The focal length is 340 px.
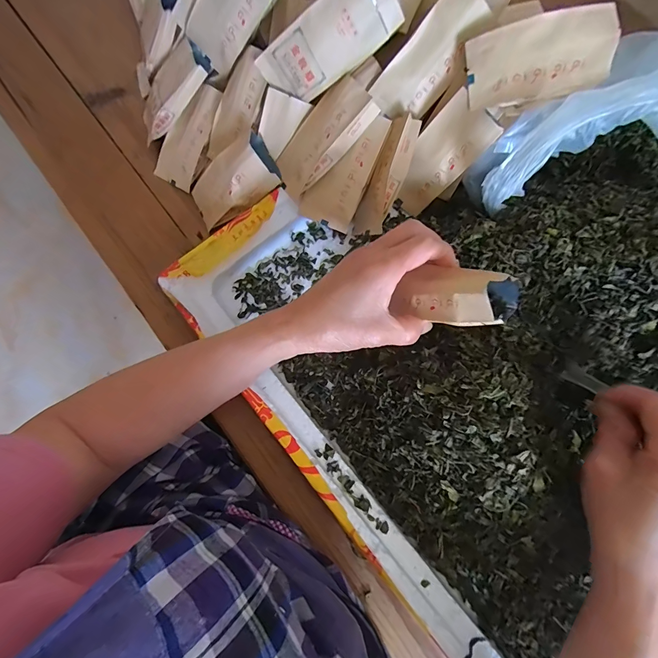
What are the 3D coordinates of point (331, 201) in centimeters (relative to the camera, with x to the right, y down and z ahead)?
(0.2, -12.4, 33.4)

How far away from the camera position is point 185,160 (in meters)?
0.379

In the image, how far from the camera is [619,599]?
0.208 meters

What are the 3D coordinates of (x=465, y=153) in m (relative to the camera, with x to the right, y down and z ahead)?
(0.123, -0.158, 0.310)

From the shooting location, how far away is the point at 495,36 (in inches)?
10.57

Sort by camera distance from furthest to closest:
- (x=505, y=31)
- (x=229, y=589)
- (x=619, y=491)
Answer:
1. (x=505, y=31)
2. (x=619, y=491)
3. (x=229, y=589)

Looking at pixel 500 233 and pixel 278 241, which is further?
pixel 278 241

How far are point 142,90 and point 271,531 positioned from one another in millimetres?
497

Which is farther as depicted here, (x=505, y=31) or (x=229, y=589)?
(x=505, y=31)

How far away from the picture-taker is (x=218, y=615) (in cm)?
17.4

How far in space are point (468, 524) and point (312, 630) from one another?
0.455 ft

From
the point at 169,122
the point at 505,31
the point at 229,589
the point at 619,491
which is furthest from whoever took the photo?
the point at 169,122

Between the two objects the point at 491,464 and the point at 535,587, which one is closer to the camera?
the point at 491,464

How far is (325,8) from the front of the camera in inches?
10.78

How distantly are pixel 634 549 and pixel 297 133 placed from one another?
409 mm

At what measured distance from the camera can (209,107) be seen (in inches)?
14.35

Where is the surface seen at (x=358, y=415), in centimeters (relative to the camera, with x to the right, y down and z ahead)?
(2.7, 7.9, 31.2)

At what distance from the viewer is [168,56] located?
0.369 metres

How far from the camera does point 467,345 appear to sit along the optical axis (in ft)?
0.911

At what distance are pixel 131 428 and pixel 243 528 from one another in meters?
0.125

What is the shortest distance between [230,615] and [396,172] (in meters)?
0.342

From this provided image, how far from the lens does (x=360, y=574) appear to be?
1.049 ft

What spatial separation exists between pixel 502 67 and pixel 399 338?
23.3cm
